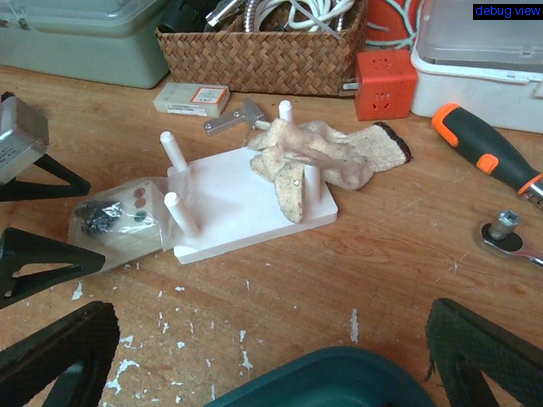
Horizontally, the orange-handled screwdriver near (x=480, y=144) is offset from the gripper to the right.
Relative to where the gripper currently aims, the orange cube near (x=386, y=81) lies 12 centimeters to the right and 3 centimeters up.
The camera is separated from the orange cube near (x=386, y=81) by 36 centimeters.
